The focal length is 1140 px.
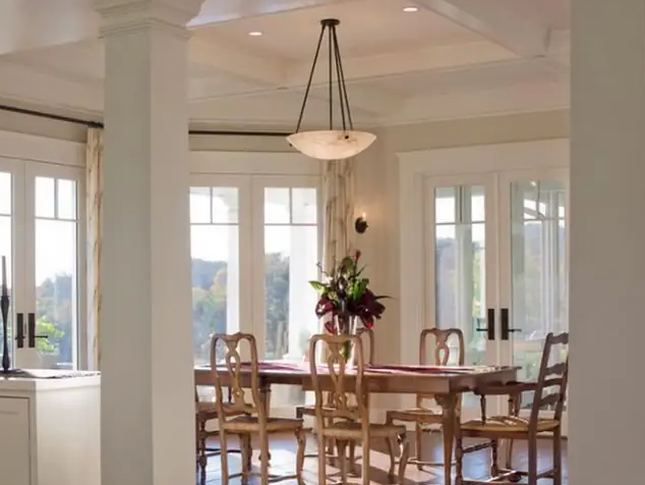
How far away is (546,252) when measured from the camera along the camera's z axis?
9.54 meters

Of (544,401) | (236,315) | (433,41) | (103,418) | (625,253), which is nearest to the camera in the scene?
(625,253)

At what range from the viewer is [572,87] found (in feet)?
11.1

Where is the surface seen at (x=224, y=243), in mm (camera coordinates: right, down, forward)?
(-862, 5, 9972)

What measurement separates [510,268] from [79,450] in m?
5.64

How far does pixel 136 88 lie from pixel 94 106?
15.9 ft

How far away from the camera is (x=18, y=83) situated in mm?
8276

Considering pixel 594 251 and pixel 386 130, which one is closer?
pixel 594 251

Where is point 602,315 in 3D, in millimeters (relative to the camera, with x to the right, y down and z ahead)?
(807, 210, 3300)

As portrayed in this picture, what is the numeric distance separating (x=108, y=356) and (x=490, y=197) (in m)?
5.91

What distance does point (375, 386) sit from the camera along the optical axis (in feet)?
21.9

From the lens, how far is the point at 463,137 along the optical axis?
32.3 ft

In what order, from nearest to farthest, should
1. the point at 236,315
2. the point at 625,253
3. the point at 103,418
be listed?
the point at 625,253 < the point at 103,418 < the point at 236,315

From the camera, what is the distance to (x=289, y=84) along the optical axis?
9.05 metres

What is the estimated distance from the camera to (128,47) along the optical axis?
14.2ft

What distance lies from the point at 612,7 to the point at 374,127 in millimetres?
6892

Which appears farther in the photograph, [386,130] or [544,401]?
[386,130]

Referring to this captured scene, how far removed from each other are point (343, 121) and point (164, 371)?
528cm

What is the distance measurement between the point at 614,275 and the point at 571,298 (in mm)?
143

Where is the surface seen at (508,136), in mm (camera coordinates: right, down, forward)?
(1557, -890, 9658)

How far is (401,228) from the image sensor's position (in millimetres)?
10030

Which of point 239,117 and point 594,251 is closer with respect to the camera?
point 594,251

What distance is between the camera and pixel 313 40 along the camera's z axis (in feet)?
27.0
